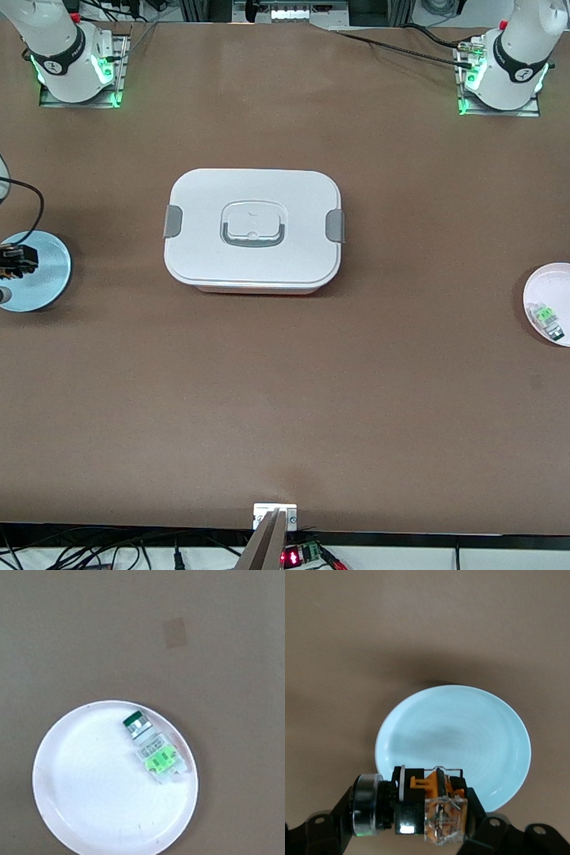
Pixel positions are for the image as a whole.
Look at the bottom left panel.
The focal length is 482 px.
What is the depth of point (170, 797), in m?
0.553
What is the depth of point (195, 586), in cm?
51.8
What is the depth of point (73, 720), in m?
0.535
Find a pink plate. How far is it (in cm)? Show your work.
Pixel: (102, 814)
Endpoints: (56, 723), (174, 841)
Apparent span = sqrt((174 - 56)^2 + (841 - 723)^2) = 167 px
Physical span ≈ 18.8 cm
Depth = focal length * physical span / apparent span = 482 * 18.8 / 167 = 54.3 cm
